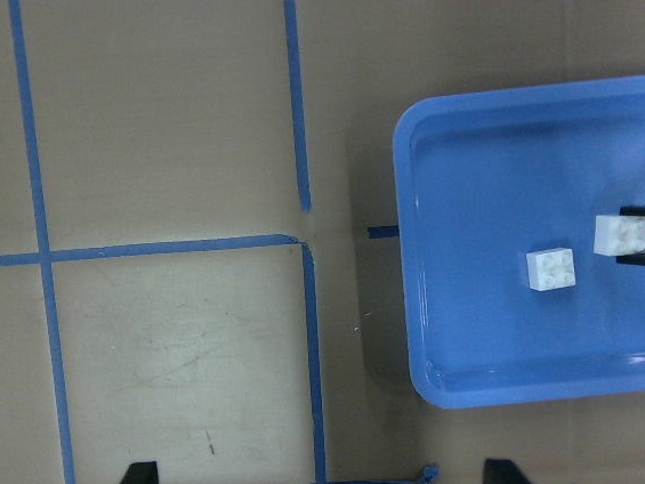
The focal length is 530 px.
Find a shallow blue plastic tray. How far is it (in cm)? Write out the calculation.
Pixel: (506, 174)
Edge pixels: (516, 89), (541, 399)
Size in the image = sqrt((541 - 516)^2 + (399 - 89)^2) = 311 px
Real size ≈ 26.6 cm
Depth = focal length * real size / size in the image = 530 * 26.6 / 311 = 45.3 cm
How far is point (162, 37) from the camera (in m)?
0.466
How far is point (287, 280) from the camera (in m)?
0.488
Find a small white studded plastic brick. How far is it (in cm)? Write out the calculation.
Pixel: (549, 265)
Edge pixels: (529, 271), (573, 267)
Size in the image = sqrt((573 - 529)^2 + (271 - 267)^2) = 44 px
Real size ≈ 3.7 cm
Depth = focal length * real size / size in the image = 530 * 3.7 / 44 = 44.6 cm
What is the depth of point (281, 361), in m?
0.497
